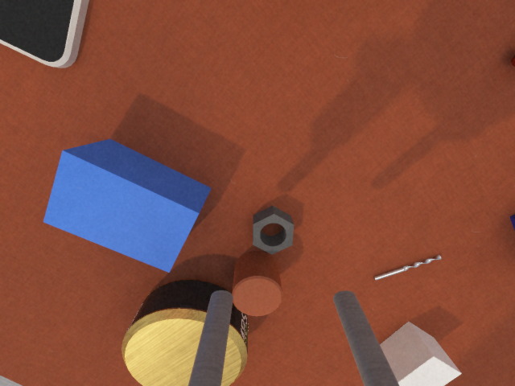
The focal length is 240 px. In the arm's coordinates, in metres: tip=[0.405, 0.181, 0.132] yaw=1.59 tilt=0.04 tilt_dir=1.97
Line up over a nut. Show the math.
Nut: pixel (275, 239)
Where the gripper would land: (273, 234)
Offset right in the picture ≈ 0.001 m
Offset up in the picture ≈ -0.001 m
Picture right, in the arm's axes = (cos(yaw), sin(yaw)) = (cos(1.59), sin(1.59)) = (-0.019, 1.000)
Picture up, in the arm's axes = (-sin(yaw), cos(yaw)) = (-1.000, -0.019)
Move = offset right * picture right + offset up * picture up = 0.001 * (-0.019, 1.000) + (-0.001) * (-1.000, -0.019) = (0.001, 0.001) m
Target = tip + move = (0.405, 0.181) + (0.001, 0.001) = (0.406, 0.182) m
Distance to move = sqrt(0.001^2 + 0.001^2) = 0.001 m
Already lined up (within 0.02 m)? 0.001 < 0.02, so yes
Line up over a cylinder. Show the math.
Cylinder: pixel (256, 284)
Where the gripper would land: (273, 234)
Offset right in the picture ≈ -0.012 m
Offset up in the picture ≈ -0.018 m
Picture right, in the arm's axes = (cos(yaw), sin(yaw)) = (cos(1.59), sin(1.59)) = (-0.019, 1.000)
Picture up, in the arm's axes = (-sin(yaw), cos(yaw)) = (-1.000, -0.019)
Move = offset right * picture right + offset up * picture up = -0.012 * (-0.019, 1.000) + (-0.018) * (-1.000, -0.019) = (0.018, -0.012) m
Target = tip + move = (0.405, 0.181) + (0.018, -0.012) = (0.423, 0.169) m
Distance to move = sqrt(0.018^2 + (-0.012)^2) = 0.022 m
Already lined up (within 0.02 m)? 0.022 >= 0.02, so no
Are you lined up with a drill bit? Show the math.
Drill bit: pixel (405, 268)
Where the gripper would land: (273, 234)
Offset right in the picture ≈ 0.097 m
Offset up in the picture ≈ -0.030 m
Picture right, in the arm's axes = (cos(yaw), sin(yaw)) = (cos(1.59), sin(1.59)) = (-0.019, 1.000)
Picture up, in the arm's axes = (-sin(yaw), cos(yaw)) = (-1.000, -0.019)
Move = offset right * picture right + offset up * picture up = 0.097 * (-0.019, 1.000) + (-0.030) * (-1.000, -0.019) = (0.028, 0.098) m
Target = tip + move = (0.405, 0.181) + (0.028, 0.098) = (0.433, 0.279) m
Distance to move = sqrt(0.028^2 + 0.098^2) = 0.102 m
Lined up (within 0.02 m)? 0.102 >= 0.02, so no
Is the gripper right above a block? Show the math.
Block: pixel (125, 202)
Where the gripper would land: (273, 234)
Offset right in the picture ≈ -0.076 m
Offset up in the picture ≈ 0.041 m
Picture right, in the arm's axes = (cos(yaw), sin(yaw)) = (cos(1.59), sin(1.59)) = (-0.019, 1.000)
Picture up, in the arm's axes = (-sin(yaw), cos(yaw)) = (-1.000, -0.019)
Move = offset right * picture right + offset up * picture up = -0.076 * (-0.019, 1.000) + 0.041 * (-1.000, -0.019) = (-0.040, -0.077) m
Target = tip + move = (0.405, 0.181) + (-0.040, -0.077) = (0.365, 0.104) m
Distance to move = sqrt((-0.040)^2 + (-0.077)^2) = 0.087 m
Lined up (within 0.02 m)? 0.087 >= 0.02, so no
